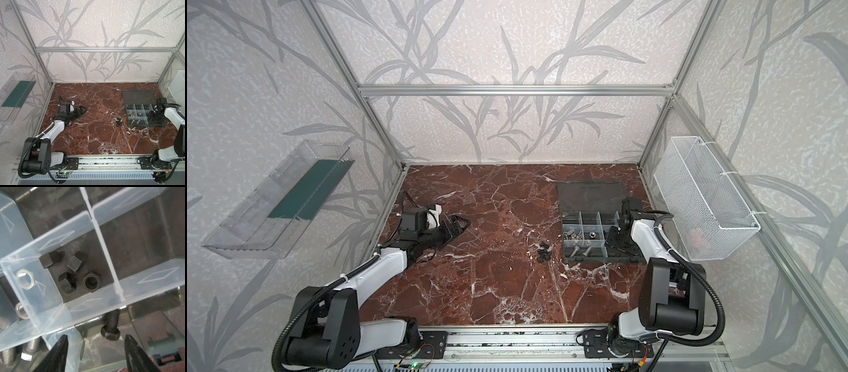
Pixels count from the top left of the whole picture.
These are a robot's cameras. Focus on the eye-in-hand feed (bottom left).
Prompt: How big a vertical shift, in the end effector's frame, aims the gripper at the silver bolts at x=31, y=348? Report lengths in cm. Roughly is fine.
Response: 6 cm down.

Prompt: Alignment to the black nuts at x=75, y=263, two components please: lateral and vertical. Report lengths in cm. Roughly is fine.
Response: 2 cm to the left, 5 cm up.

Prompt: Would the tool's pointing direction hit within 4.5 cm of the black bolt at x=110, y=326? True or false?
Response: True.

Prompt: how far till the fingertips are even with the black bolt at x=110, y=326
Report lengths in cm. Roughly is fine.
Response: Roughly 3 cm.

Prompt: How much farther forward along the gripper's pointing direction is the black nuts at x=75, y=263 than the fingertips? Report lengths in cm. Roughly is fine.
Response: Roughly 4 cm.

